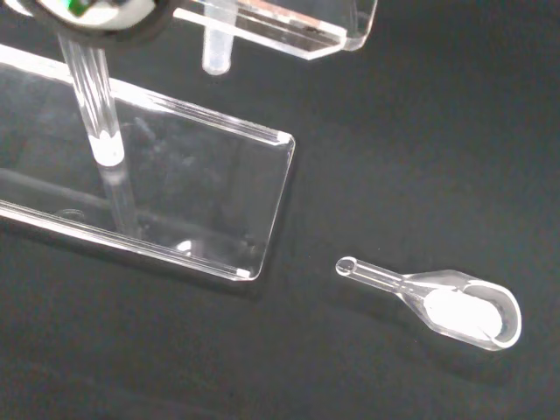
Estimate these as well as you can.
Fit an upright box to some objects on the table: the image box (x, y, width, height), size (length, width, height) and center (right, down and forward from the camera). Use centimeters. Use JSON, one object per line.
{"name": "clear glass weighing funnel", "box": [336, 257, 186, 94], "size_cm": [10.3, 3.2, 2.4], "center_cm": [8.3, 4.9, 29.6]}

